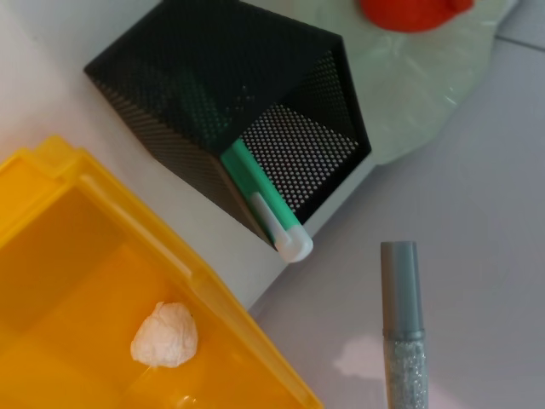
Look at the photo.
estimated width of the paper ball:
4.0 cm.
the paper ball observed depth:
33.1 cm.
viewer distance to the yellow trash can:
28.8 cm.
